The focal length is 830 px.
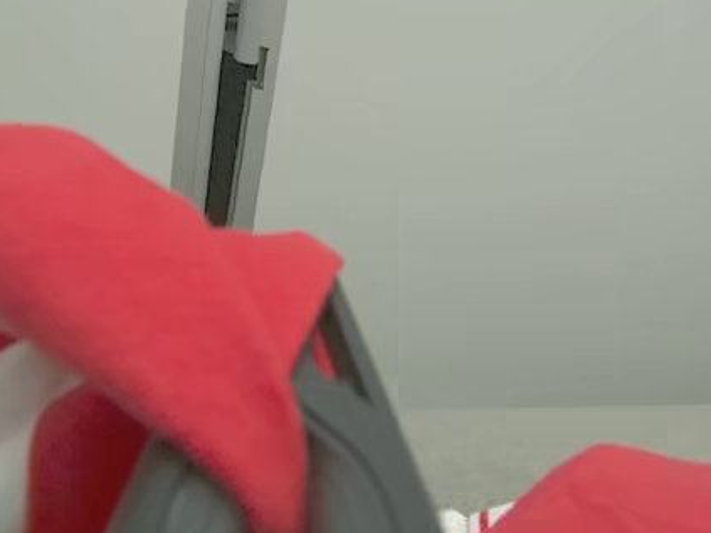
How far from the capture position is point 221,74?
64.7 cm

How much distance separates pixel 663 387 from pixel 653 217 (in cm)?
22.2

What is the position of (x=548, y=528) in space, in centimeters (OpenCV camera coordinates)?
(6.1, 8.3, 27.1)

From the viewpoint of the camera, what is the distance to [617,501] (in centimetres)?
27.7

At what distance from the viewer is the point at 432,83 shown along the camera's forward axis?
2.296 ft

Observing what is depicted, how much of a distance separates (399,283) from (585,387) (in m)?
0.275

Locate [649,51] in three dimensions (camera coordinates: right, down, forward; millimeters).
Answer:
(264, -194, 754)

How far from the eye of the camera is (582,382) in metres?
0.911

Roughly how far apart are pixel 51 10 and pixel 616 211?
54.9 cm

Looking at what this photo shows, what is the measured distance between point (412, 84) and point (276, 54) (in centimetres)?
12.1

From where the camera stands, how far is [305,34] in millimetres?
646

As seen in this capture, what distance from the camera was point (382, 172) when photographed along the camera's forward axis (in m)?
0.721

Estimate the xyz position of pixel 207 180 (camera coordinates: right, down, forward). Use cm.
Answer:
(-12.4, -7.1, 67.8)

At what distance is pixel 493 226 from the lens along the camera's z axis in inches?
30.86

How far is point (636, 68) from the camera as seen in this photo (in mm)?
757

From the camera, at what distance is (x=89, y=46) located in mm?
594

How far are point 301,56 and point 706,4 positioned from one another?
1.241 feet
